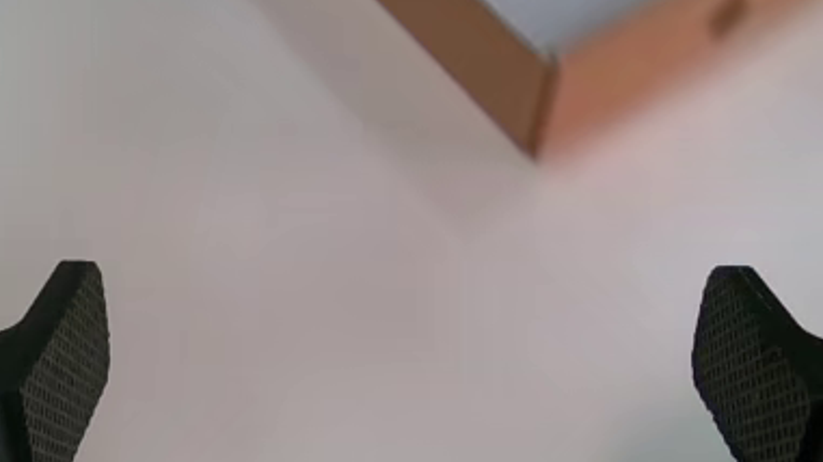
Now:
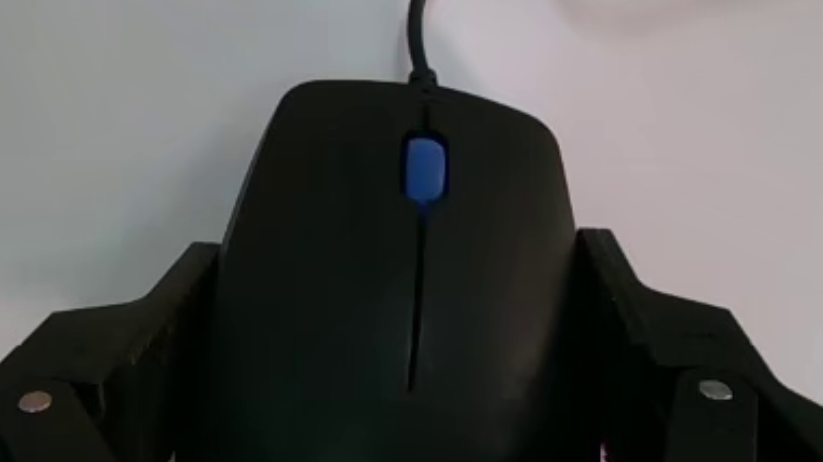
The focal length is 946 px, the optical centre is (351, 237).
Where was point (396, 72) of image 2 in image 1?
out of view
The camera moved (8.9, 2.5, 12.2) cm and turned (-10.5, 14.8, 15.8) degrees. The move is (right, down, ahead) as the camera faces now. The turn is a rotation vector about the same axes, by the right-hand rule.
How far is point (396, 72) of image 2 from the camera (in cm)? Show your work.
Match in image 1: out of view, so can't triangulate
Depth ≈ 21.3 cm
